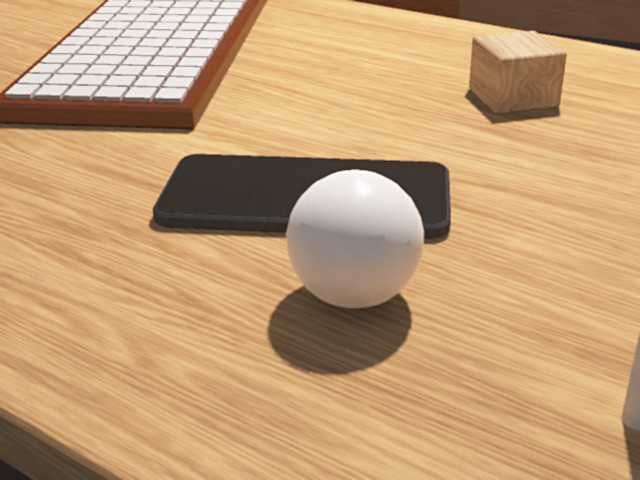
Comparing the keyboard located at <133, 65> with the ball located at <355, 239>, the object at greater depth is the keyboard.
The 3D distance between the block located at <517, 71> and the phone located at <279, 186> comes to 18.1 cm.
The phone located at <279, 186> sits 44.6 cm from the camera.
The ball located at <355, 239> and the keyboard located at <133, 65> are 30.8 cm apart.
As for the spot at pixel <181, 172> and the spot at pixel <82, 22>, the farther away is the spot at pixel <82, 22>.
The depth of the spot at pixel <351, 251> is 33.3 cm.
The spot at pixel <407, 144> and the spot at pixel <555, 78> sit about 11.0 cm from each other.
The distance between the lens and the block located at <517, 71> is 53.0 cm.
